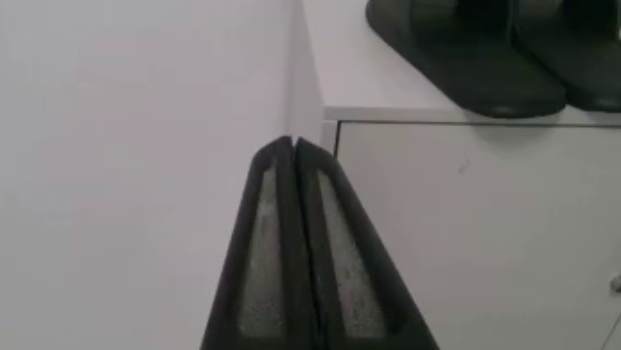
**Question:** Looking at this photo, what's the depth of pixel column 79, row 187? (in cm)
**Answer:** It's roughly 64.6 centimetres from the lens.

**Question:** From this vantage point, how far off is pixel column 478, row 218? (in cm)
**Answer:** Maybe 38.4 centimetres.

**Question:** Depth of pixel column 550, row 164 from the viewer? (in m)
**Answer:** About 0.366 metres.

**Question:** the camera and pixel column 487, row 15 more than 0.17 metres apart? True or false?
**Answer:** True

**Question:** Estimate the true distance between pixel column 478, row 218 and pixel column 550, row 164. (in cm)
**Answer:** Somewhere around 5.3 centimetres.

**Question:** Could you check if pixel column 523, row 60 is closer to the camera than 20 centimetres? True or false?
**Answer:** False

